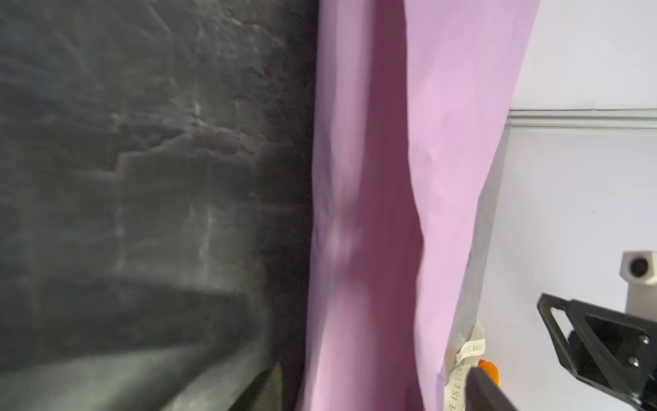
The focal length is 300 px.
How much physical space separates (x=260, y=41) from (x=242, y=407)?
0.098 meters

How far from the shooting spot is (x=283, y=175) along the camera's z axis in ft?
0.373

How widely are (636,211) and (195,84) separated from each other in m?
0.783

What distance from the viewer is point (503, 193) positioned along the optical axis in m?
0.664

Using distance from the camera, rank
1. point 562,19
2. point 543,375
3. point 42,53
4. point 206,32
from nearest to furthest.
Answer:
point 42,53 < point 206,32 < point 562,19 < point 543,375

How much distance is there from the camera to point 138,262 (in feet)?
0.266

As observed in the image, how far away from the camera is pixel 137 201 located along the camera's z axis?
7.9 centimetres

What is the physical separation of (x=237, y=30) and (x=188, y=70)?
0.020 m

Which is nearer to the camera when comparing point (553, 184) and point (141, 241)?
point (141, 241)

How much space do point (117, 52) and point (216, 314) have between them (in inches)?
2.75

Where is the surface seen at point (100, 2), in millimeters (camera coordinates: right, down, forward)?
(-46, -39, 70)

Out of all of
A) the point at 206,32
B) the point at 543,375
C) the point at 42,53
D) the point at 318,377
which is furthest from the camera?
the point at 543,375

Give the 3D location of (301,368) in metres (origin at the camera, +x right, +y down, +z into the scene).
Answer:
(-0.011, 0.069, 0.137)

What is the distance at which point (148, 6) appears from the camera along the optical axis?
7.6 cm

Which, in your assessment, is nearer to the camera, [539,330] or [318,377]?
[318,377]

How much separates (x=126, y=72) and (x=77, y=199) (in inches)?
1.10

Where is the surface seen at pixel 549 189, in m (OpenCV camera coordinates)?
(0.493, -0.033, 0.612)

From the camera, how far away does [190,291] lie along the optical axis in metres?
0.092

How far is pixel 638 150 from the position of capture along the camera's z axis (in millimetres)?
533

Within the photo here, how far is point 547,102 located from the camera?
0.596 metres

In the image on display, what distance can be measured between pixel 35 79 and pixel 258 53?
0.174ft

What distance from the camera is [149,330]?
85 mm
